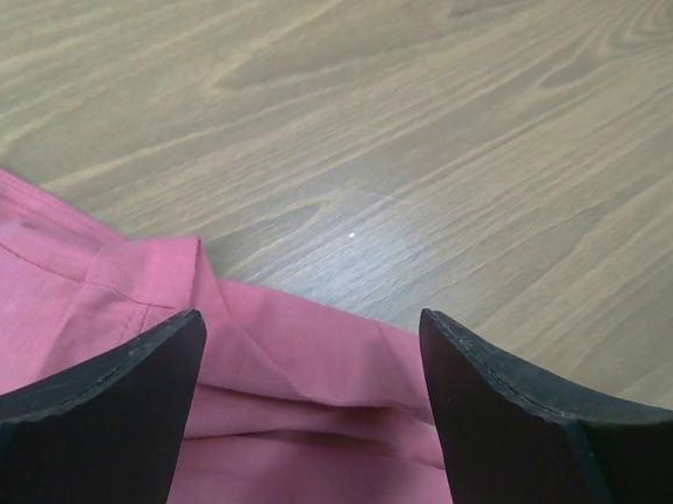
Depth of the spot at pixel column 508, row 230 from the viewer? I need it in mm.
roughly 231 millimeters
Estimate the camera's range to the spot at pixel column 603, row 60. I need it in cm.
roughly 26.9 centimeters
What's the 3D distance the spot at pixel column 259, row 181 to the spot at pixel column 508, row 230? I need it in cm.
roughly 12.4 centimeters
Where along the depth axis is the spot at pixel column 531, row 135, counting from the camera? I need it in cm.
roughly 24.7 centimeters
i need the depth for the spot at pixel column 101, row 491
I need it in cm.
roughly 8.2 centimeters
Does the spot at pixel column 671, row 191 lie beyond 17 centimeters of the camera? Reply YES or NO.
YES
